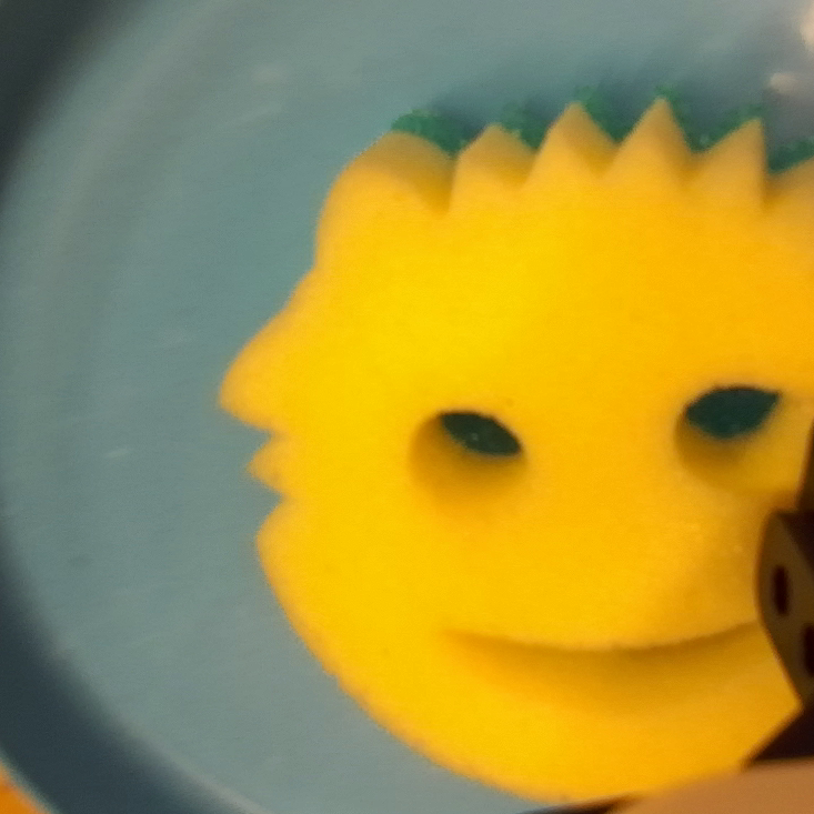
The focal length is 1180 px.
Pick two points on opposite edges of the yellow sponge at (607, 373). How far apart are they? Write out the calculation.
True size ≈ 9.8 cm
Endpoints: (394, 730), (758, 121)
Size in pixels = √((758 − 394)² + (730 − 121)²) = 709 px
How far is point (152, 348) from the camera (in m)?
0.20
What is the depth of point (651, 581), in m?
0.16
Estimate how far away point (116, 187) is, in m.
0.19
